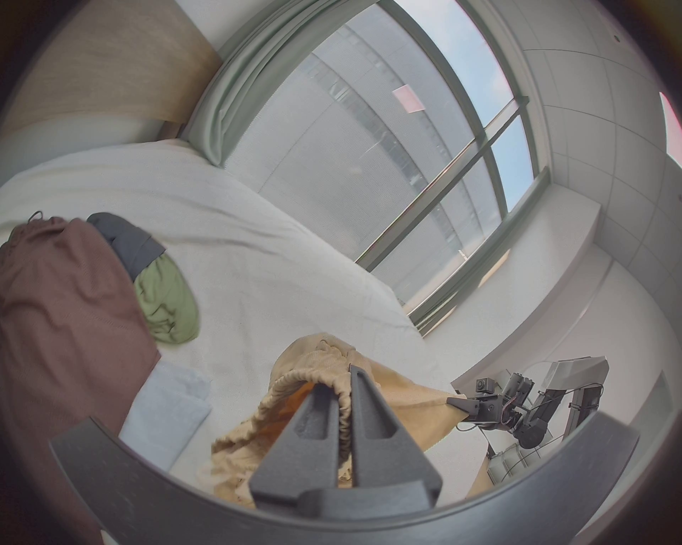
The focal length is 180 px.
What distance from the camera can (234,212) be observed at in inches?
23.78

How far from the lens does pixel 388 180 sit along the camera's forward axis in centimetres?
131.1

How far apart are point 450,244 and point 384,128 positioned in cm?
128.4

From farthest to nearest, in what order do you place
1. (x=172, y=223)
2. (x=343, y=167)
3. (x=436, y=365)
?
1. (x=343, y=167)
2. (x=436, y=365)
3. (x=172, y=223)

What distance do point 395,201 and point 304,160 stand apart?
0.79 m

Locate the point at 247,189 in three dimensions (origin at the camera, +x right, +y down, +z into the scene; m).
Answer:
(-0.517, -0.463, 0.902)

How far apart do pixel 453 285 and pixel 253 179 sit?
83.90 inches

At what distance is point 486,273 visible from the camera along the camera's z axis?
177.2cm

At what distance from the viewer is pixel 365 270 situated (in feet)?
4.98

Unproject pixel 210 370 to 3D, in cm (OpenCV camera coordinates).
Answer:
(-19.1, 14.4, 21.5)

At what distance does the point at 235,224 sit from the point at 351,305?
1.771ft

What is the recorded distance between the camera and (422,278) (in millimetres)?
1879

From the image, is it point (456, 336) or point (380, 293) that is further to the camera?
point (456, 336)

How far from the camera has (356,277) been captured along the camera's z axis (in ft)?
3.84

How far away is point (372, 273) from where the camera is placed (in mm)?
1638

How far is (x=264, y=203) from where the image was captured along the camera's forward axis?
940 mm

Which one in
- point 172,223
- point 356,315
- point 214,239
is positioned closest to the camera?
point 172,223

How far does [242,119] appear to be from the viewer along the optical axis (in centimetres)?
71.9

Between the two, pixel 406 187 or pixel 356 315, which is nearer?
pixel 356 315

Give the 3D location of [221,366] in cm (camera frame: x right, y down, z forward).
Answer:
(-18.3, 14.4, 23.3)

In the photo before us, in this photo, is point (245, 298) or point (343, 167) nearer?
point (245, 298)

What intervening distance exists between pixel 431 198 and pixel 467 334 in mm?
1466

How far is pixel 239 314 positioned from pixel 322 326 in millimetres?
240
